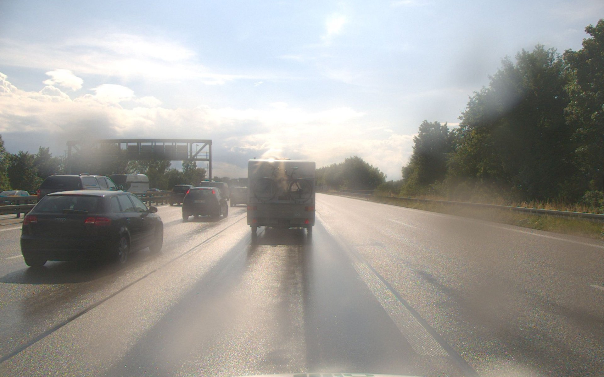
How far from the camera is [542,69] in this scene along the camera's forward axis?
30.5 meters

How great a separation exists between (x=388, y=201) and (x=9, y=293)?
5069cm

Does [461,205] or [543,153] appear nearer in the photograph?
[543,153]

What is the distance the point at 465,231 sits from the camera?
61.7 feet

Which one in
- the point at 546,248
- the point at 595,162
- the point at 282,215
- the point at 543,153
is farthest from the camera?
the point at 543,153

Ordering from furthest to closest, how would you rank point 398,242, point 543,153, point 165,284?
point 543,153, point 398,242, point 165,284

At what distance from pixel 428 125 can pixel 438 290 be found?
167 ft

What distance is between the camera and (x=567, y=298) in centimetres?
720

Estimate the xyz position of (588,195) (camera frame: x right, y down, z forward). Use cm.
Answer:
(1291, 44, 2331)

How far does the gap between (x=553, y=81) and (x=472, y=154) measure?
454 inches

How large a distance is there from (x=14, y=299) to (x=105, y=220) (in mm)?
2173

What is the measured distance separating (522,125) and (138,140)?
55998 millimetres

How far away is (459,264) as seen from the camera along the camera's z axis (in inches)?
415

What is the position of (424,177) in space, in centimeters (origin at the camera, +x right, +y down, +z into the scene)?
(1281, -80, 5539)

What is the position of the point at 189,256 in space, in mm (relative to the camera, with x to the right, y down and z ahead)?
(-2644, 1516, 11400)

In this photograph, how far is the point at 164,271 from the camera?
930 centimetres

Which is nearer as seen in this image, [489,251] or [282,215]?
[489,251]

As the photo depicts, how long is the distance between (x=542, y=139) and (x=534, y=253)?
2074 cm

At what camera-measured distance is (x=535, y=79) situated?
30.2m

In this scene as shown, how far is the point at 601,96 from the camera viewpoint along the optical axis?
73.7ft

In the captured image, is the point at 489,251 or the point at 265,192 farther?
the point at 265,192

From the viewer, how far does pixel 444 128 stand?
182 feet

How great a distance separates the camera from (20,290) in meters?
7.62
